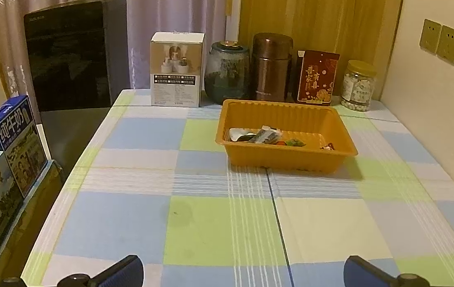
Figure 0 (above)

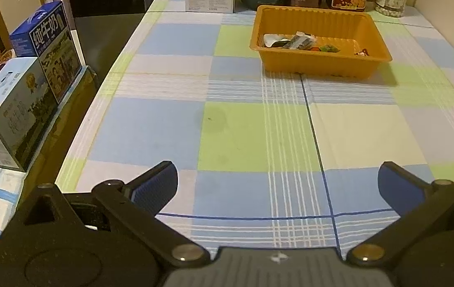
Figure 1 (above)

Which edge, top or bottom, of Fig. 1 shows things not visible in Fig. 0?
Bottom.
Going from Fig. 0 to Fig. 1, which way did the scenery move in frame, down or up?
Up.
